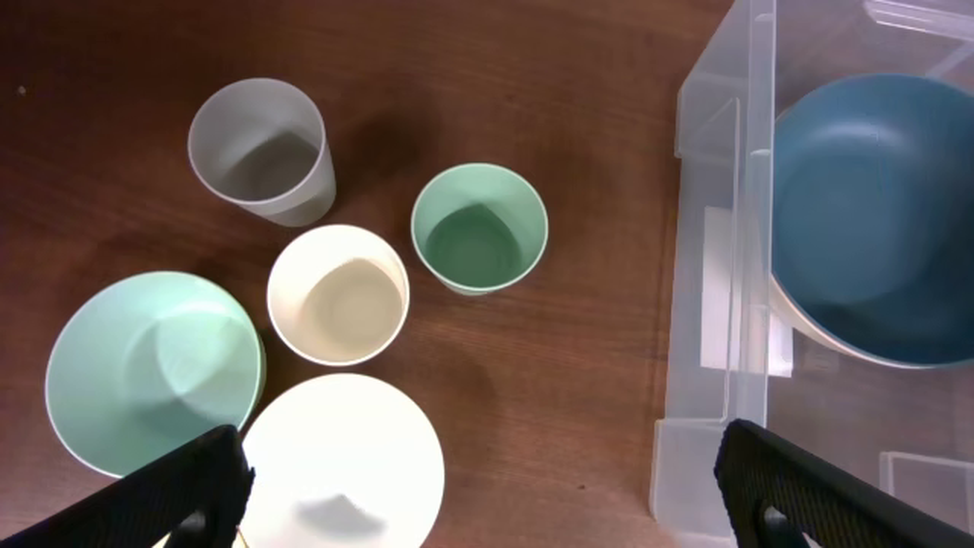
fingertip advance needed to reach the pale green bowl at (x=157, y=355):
7.9 inches
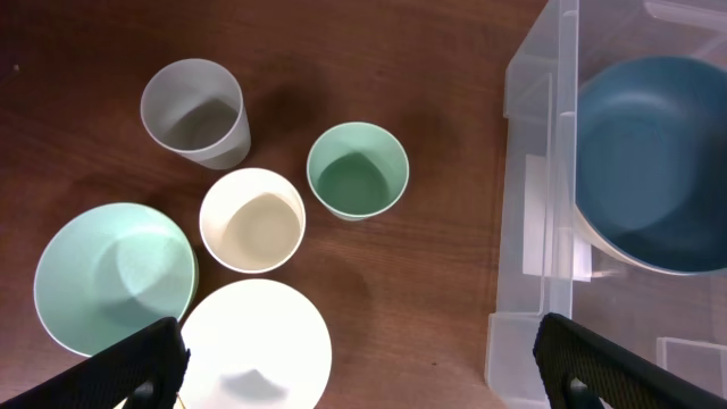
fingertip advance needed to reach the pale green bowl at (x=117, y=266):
7.9 inches
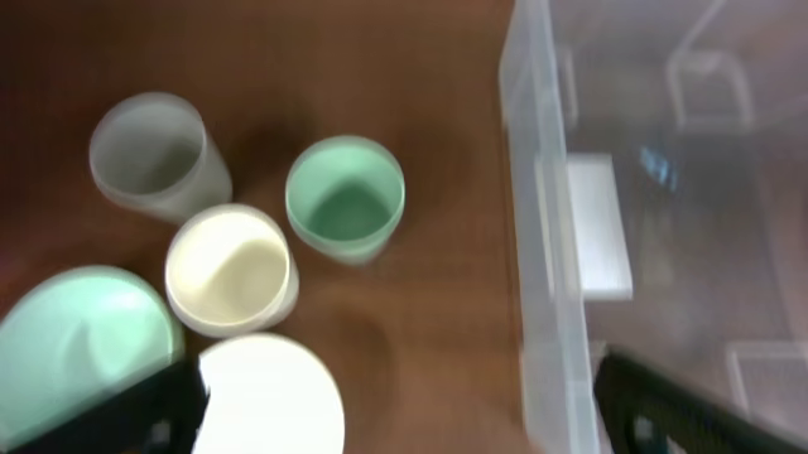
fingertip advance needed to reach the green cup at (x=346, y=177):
9.4 inches
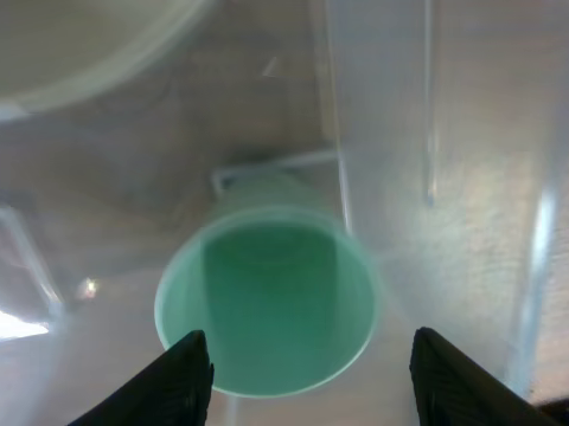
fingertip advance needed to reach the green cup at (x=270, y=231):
4.6 inches
